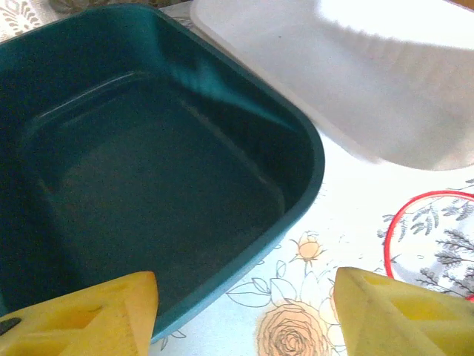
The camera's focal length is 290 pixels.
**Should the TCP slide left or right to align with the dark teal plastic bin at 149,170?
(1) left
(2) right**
1

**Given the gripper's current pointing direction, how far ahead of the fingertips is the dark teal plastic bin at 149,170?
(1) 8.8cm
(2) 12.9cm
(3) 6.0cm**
2

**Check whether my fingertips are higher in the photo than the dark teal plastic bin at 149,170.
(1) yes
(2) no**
2

